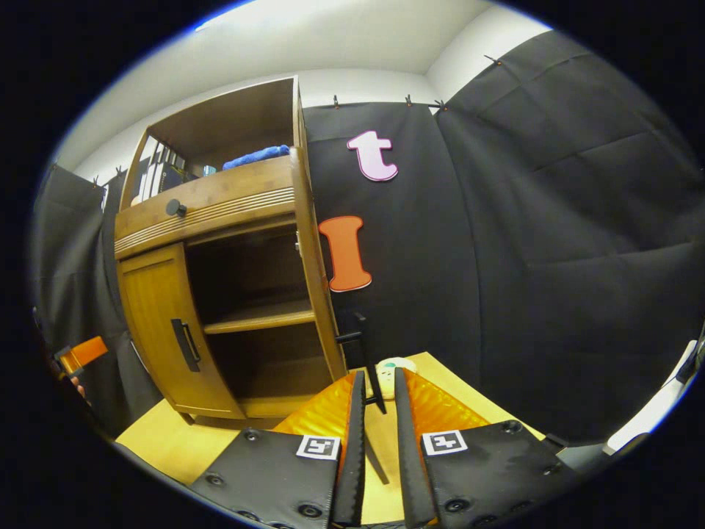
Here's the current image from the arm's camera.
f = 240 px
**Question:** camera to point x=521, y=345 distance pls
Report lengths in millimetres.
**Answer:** 735 millimetres.

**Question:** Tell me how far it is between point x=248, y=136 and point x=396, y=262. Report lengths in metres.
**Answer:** 0.927 metres.

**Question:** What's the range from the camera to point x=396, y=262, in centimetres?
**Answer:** 101.3 centimetres.

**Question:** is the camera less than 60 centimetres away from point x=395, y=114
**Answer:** No.

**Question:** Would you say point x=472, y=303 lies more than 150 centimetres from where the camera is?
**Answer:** No.

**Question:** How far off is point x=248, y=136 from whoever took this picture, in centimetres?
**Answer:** 81.5 centimetres.

